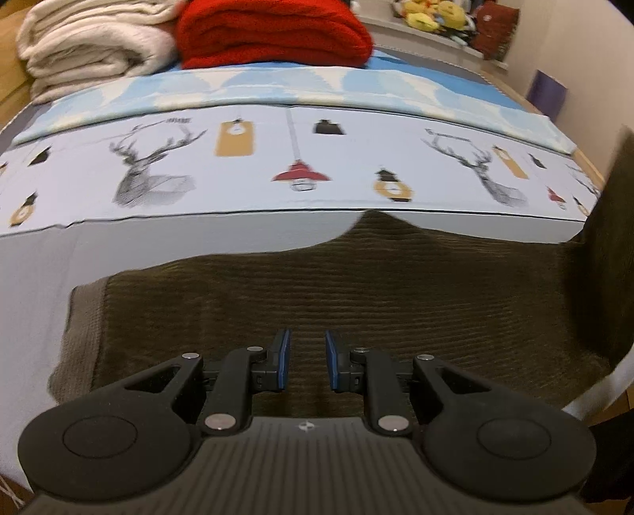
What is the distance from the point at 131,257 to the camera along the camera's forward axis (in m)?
0.292

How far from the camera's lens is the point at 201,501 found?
0.036 meters

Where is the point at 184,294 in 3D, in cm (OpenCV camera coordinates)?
(-10.5, 2.5, 23.3)

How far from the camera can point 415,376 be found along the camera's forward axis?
8.6 cm

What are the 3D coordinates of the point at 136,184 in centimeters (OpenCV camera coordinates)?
(-25.1, -11.7, 36.7)

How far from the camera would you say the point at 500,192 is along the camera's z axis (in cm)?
46.9

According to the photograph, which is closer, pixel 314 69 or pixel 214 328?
pixel 214 328

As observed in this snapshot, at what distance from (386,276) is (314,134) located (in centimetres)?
32.0

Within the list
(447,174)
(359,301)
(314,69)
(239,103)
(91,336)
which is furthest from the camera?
(314,69)

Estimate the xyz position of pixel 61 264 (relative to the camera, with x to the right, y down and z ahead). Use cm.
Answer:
(-30.9, 0.1, 27.1)

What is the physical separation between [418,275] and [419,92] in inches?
27.21

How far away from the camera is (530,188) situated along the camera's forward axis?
1.658ft

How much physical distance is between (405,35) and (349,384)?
1545 mm

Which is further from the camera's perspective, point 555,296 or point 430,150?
point 430,150

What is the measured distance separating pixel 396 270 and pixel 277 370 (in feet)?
0.754

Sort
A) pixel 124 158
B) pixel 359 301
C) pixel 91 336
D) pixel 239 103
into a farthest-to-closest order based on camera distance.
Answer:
pixel 239 103 → pixel 124 158 → pixel 359 301 → pixel 91 336

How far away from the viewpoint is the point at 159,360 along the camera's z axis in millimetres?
204

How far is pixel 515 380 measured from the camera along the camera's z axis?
0.241 meters

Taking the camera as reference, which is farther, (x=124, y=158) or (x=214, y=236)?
(x=124, y=158)

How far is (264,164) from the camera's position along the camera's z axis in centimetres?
41.9

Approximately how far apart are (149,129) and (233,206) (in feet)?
0.975

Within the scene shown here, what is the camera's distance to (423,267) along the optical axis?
1.006 ft

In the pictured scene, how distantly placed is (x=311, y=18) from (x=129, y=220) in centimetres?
70.3
